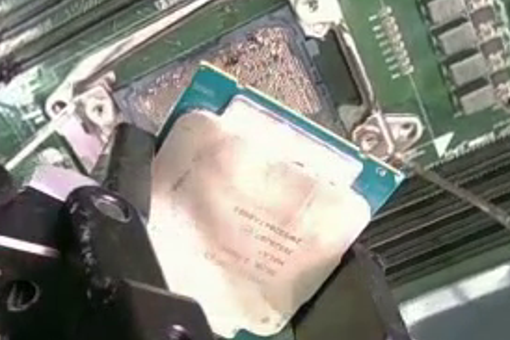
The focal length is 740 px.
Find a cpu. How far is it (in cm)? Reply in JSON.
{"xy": [252, 235], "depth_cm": 15.1}
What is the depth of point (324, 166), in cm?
14.3
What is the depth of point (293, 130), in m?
0.14
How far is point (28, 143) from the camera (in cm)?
24.0
